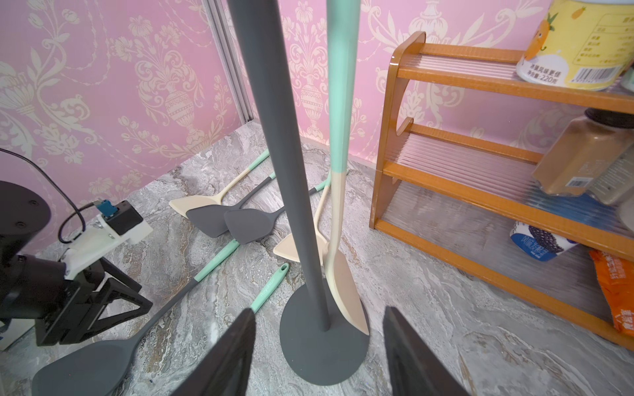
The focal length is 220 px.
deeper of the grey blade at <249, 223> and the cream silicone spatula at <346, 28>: grey blade
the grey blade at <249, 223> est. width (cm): 9.5
